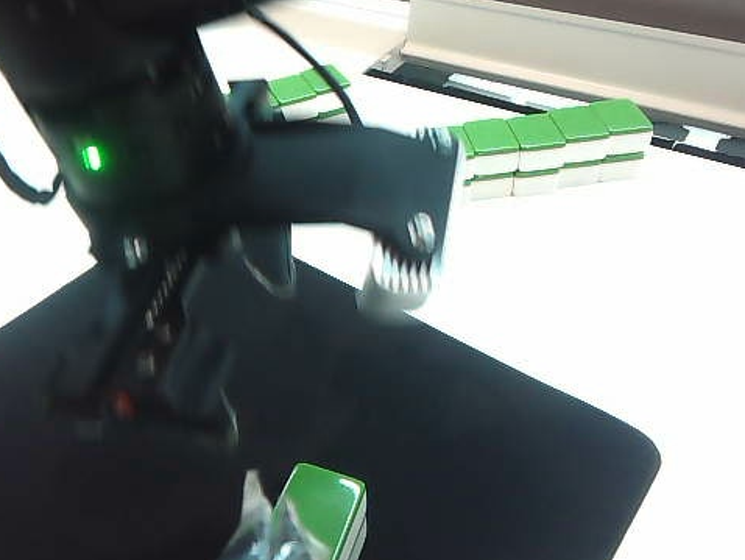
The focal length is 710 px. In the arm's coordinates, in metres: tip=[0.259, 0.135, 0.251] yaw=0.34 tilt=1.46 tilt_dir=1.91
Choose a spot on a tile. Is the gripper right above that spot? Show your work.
Tile: pixel (326, 503)
Spot straight below the gripper: below the picture
Error right in the picture: about -0.007 m
Error up in the picture: about 0.114 m
Picture right, in the arm's axes = (cos(yaw), sin(yaw)) = (cos(0.34), sin(0.34)) = (0.943, 0.333)
Picture up, in the arm's axes = (-sin(yaw), cos(yaw)) = (-0.333, 0.943)
Move = error right * picture right + error up * picture up = -0.007 * (0.943, 0.333) + 0.114 * (-0.333, 0.943) = (-0.045, 0.105) m
Goal = tip + move = (0.259, 0.135) + (-0.045, 0.105) = (0.214, 0.240) m
Distance to move = sqrt((-0.045)^2 + 0.105^2) = 0.114 m
Lined up (within 0.02 m)? 0.114 >= 0.02, so no
